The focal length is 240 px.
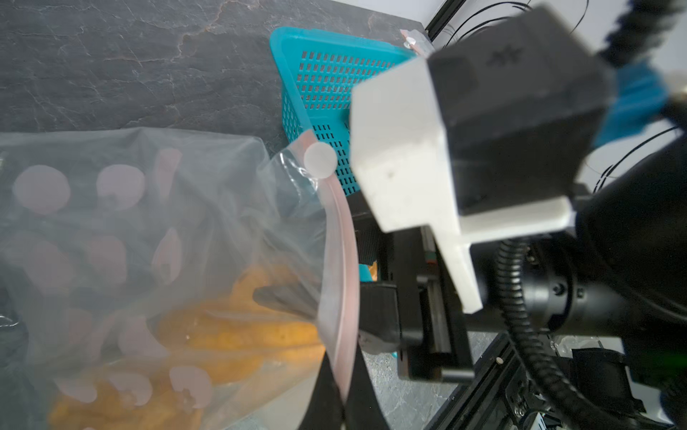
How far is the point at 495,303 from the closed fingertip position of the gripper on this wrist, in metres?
0.076

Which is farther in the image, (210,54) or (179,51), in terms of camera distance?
(210,54)

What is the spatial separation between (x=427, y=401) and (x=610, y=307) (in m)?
0.287

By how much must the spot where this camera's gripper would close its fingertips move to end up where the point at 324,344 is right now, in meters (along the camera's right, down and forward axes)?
(-0.006, -0.012, -0.017)

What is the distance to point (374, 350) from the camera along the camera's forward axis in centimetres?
10.9

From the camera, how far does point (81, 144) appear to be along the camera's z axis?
230 mm

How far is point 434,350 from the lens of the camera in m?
0.098

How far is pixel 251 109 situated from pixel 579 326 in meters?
0.377

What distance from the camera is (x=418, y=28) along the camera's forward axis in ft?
2.178

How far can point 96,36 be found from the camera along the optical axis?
0.886 ft

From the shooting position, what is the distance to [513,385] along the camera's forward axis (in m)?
0.395

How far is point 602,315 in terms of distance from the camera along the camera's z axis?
112 millimetres

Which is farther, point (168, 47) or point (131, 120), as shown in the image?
point (168, 47)

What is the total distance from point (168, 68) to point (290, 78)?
0.173 meters

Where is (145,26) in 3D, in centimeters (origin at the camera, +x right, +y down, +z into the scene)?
(-24.5, -22.4, 30.1)

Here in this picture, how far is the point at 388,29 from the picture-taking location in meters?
0.582

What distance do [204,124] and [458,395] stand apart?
0.492m

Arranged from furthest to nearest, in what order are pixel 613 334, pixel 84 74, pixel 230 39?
pixel 230 39, pixel 84 74, pixel 613 334

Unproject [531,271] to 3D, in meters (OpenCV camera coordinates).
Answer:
(0.092, 0.025, 0.116)

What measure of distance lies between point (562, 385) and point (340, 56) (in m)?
0.356

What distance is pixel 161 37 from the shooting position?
306 millimetres

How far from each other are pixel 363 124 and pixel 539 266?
0.382 feet

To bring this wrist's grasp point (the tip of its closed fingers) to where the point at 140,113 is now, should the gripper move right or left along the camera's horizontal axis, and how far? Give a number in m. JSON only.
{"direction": "left", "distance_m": 0.224}

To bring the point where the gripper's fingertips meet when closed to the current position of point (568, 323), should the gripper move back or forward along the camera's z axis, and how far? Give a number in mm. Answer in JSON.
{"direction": "forward", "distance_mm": 20}

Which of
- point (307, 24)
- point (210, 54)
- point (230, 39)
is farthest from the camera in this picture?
point (307, 24)

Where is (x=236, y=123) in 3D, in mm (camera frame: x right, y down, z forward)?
(-139, -116, 318)
